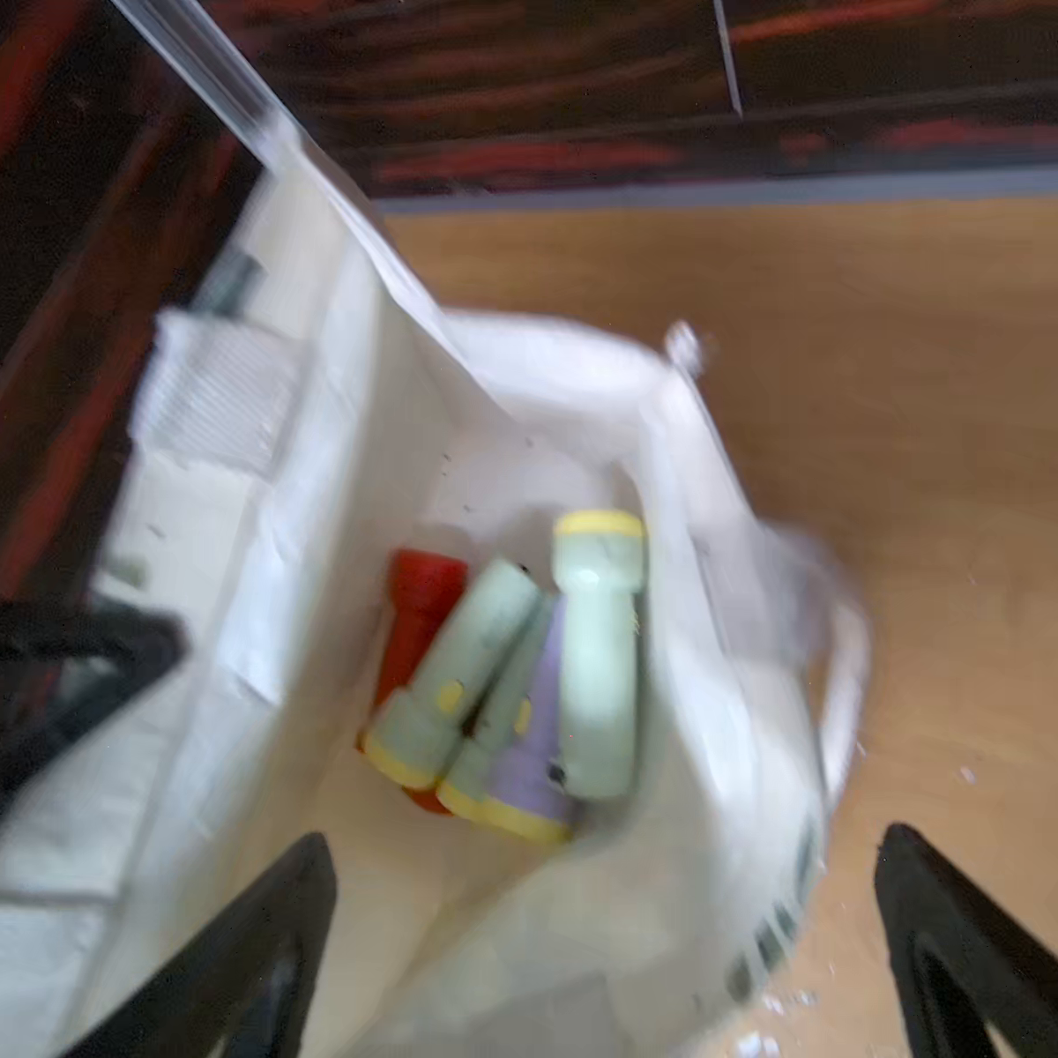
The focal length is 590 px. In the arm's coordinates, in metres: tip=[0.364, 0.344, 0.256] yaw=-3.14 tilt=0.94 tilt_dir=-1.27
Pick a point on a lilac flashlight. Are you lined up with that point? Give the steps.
Lilac flashlight: pixel (531, 771)
Where the gripper would land if lowered straight down: (772, 830)
Error right in the picture ≈ -0.102 m
Error up in the picture ≈ 0.023 m
Picture right, in the arm's axes = (cos(yaw), sin(yaw)) = (cos(-3.14), sin(-3.14)) = (-1.000, -0.002)
Picture up, in the arm's axes = (-sin(yaw), cos(yaw)) = (0.002, -1.000)
Move = error right · picture right + error up · picture up = -0.102 · (-1.000, -0.002) + 0.023 · (0.002, -1.000) = (0.102, -0.023) m
New position = tip + move = (0.364, 0.344) + (0.102, -0.023) = (0.466, 0.321) m
Length of the move = √(0.102² + (-0.023)²) = 0.105 m
Lined up (within 0.02 m)? 0.105 ≥ 0.02, so no
